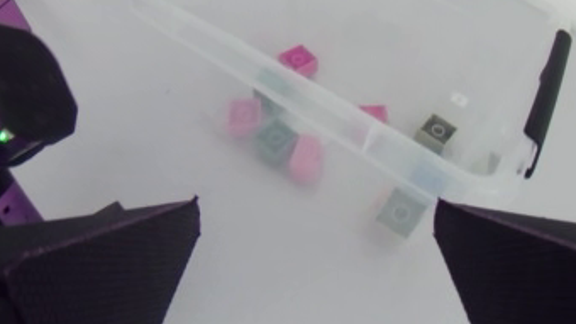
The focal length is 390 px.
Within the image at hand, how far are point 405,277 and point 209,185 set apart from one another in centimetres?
19.3

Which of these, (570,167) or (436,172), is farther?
(570,167)

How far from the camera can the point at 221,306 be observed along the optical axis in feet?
0.983

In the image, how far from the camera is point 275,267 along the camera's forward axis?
0.314 meters

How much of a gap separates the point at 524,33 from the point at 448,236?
0.234 m

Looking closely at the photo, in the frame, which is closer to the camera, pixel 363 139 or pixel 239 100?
pixel 363 139

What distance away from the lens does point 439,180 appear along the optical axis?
15.5 centimetres

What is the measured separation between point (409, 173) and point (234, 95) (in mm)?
282

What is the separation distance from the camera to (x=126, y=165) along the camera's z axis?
37.3 cm

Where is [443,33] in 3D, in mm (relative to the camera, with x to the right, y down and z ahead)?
(130, -107, 293)

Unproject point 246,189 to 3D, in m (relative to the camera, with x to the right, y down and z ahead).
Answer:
(-0.038, 0.025, 0.354)

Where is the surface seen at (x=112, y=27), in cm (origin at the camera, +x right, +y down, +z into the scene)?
(-25.8, -18.4, 49.3)

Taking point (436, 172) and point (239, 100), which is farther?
point (239, 100)

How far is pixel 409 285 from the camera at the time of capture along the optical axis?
29.7 centimetres

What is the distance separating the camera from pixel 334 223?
331mm

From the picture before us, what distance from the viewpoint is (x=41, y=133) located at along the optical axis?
151 millimetres

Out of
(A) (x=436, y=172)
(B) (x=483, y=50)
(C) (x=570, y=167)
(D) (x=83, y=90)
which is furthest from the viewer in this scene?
(D) (x=83, y=90)

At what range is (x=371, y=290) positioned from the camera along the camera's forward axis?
298mm

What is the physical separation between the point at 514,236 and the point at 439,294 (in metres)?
0.259

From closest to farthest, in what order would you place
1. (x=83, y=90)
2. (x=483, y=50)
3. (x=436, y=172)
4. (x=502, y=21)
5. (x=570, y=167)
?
(x=436, y=172)
(x=502, y=21)
(x=483, y=50)
(x=570, y=167)
(x=83, y=90)

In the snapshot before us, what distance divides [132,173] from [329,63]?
0.247 metres

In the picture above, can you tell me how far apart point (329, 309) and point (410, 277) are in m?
0.072

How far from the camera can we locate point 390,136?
6.39 inches
